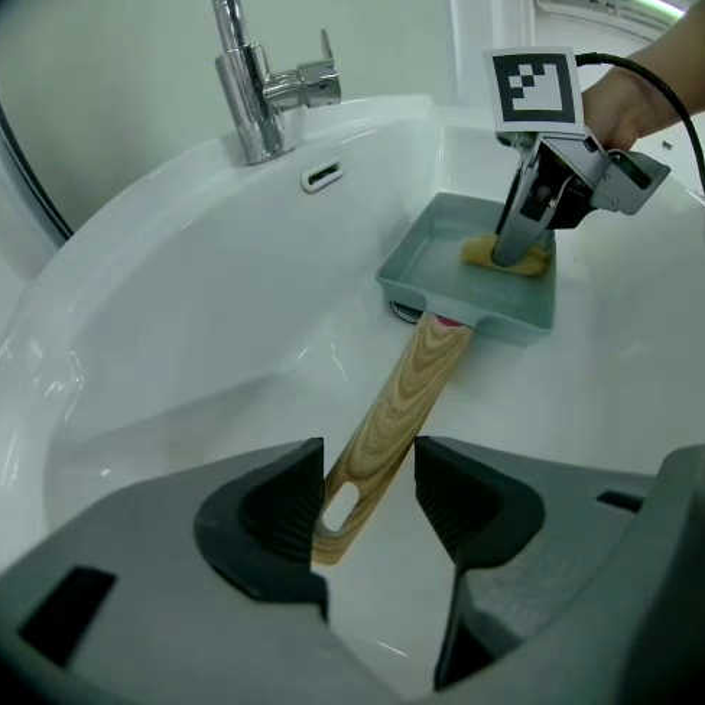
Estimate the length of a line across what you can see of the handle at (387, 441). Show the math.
True size: about 2.7 cm
Endpoints: (360, 425), (406, 453)
Size in the image = sqrt((406 - 360)^2 + (453 - 425)^2) = 54 px
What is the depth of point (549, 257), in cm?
18.5
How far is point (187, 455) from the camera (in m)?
0.12
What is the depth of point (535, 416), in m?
0.15
